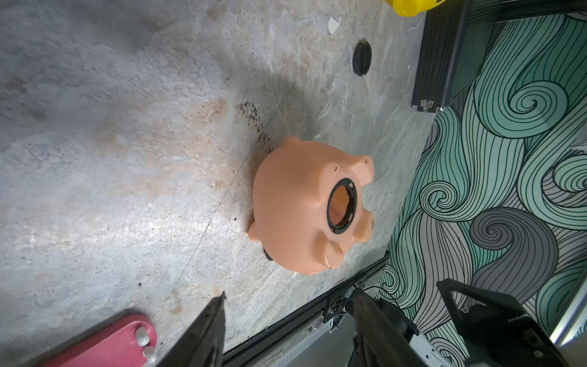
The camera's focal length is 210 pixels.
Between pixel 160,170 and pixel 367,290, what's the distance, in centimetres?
71.1 cm
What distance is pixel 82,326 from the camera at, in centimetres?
14.8 cm
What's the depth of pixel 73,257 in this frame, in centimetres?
13.2 cm
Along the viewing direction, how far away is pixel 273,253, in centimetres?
17.8 cm
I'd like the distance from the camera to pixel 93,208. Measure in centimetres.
13.2 cm
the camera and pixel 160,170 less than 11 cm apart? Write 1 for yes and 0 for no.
0
